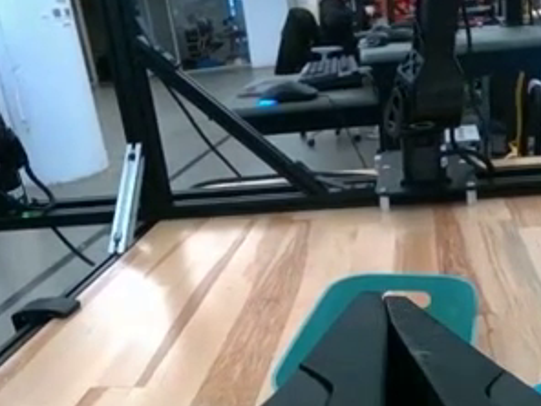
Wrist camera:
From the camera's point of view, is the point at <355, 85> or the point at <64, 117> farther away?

the point at <64, 117>

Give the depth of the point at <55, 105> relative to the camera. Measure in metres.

about 3.77 meters

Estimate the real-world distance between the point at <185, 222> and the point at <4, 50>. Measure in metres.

about 3.35 meters

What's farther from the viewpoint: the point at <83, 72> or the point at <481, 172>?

the point at <83, 72>

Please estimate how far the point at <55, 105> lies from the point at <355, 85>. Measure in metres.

about 2.88 meters

